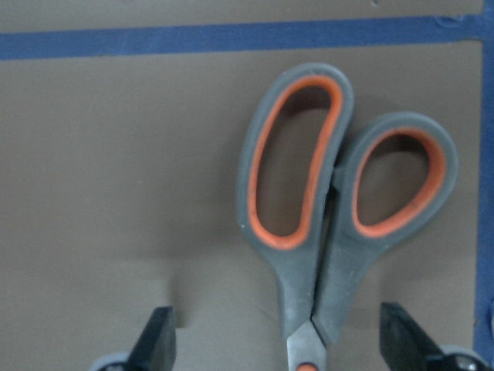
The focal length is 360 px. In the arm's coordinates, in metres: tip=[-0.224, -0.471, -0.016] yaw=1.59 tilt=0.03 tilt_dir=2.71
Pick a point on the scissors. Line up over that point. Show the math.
Scissors: at (318, 281)
Where the gripper would land: (275, 315)
Error right in the picture ≈ 0.016 m
Error up in the picture ≈ 0.021 m
Picture right, in the arm's axes = (cos(yaw), sin(yaw)) = (cos(1.59), sin(1.59)) = (-0.019, 1.000)
Picture up, in the arm's axes = (-sin(yaw), cos(yaw)) = (-1.000, -0.019)
Move = error right · picture right + error up · picture up = 0.016 · (-0.019, 1.000) + 0.021 · (-1.000, -0.019) = (-0.021, 0.016) m
Goal = tip + move = (-0.224, -0.471) + (-0.021, 0.016) = (-0.245, -0.455) m
Distance to move = √((-0.021)² + 0.016²) = 0.026 m
Lined up before moving (within 0.02 m)? 0.026 ≥ 0.02, so no
